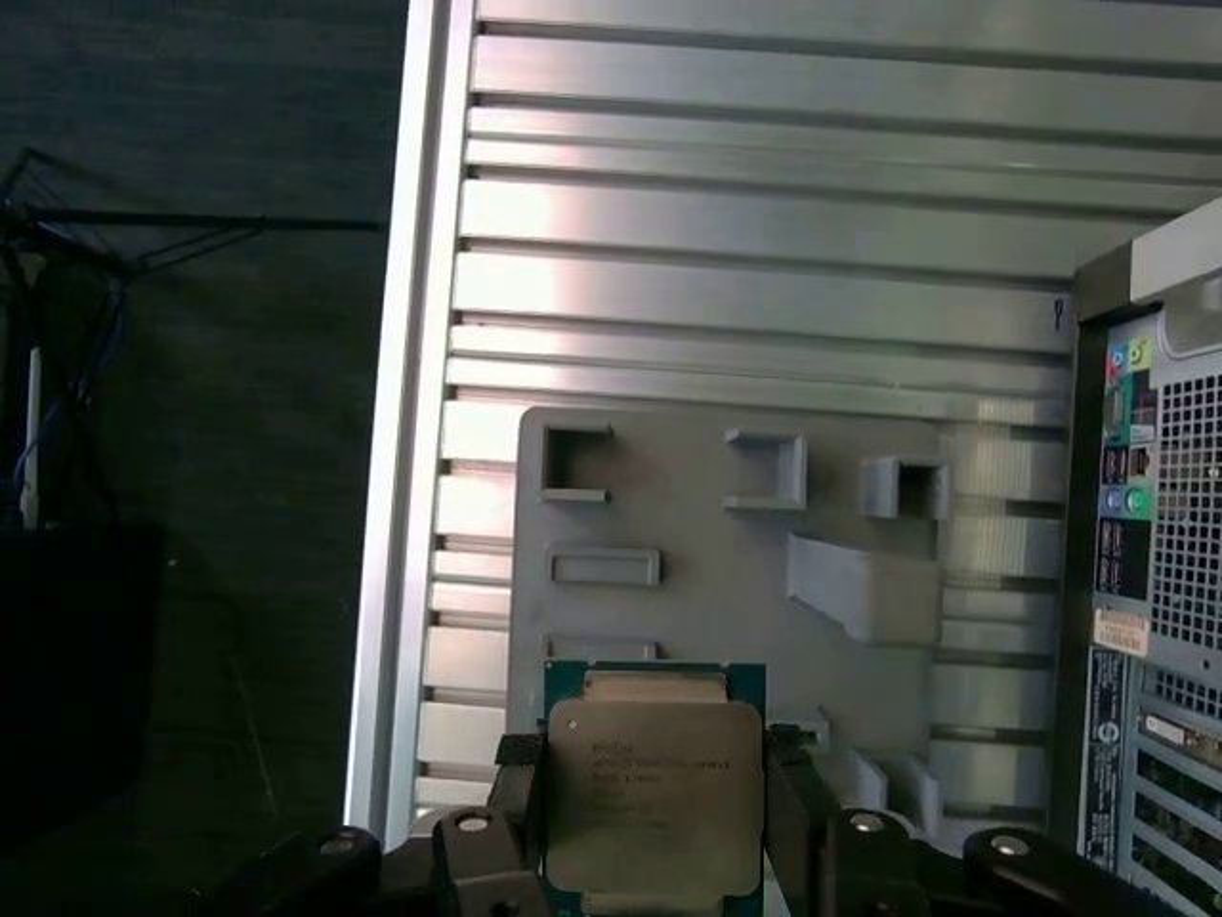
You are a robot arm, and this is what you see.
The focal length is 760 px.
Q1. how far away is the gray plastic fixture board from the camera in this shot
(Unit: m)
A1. 0.367 meters

